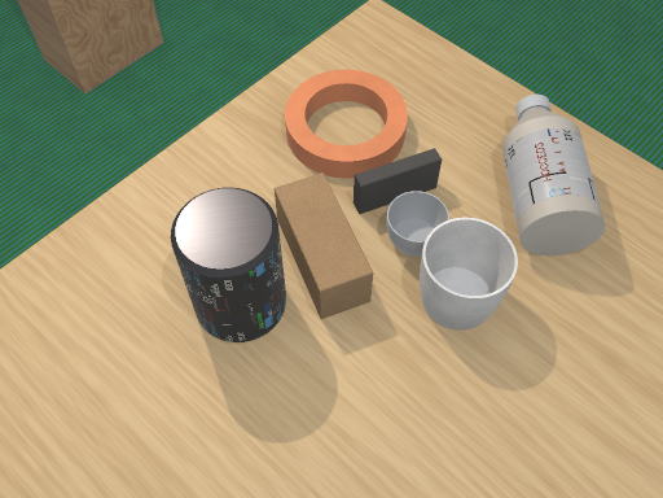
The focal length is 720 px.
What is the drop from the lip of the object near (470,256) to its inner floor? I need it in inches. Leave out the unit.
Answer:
2.4
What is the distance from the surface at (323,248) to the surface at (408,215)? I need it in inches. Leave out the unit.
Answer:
4.0
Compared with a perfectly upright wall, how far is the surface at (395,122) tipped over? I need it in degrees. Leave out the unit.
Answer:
90
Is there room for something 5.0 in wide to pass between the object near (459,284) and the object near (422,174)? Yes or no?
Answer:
no
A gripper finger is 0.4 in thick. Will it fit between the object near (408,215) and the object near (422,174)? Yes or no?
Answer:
yes
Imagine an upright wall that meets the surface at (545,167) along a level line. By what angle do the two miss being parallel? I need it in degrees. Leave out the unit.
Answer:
67
